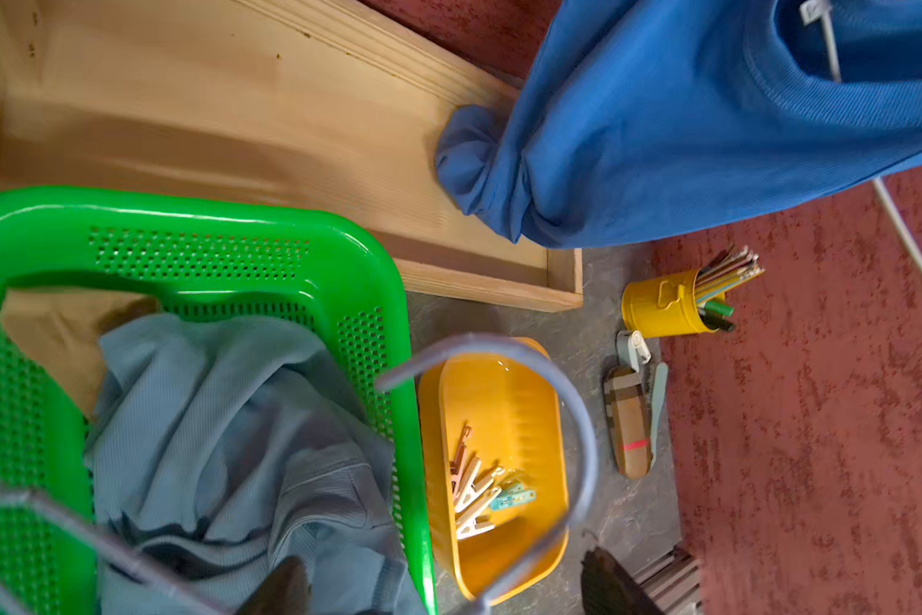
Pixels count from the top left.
Input: Which direction, right or left, do you sweep the small white label at <814, 14> to get it closer to the gripper, as the camera sees it?
Output: left
Input: Does the small white label at <814, 14> come before or after the image centre in a right-to-left scan?
Output: before
Input: Which side of the basket at <218, 258> would you tap to send it away from the middle of the picture, left or right?
Output: right
Input: If the robot shifts sideways to the camera's left, does it go away from or toward the basket at <218, 258>?
Output: toward
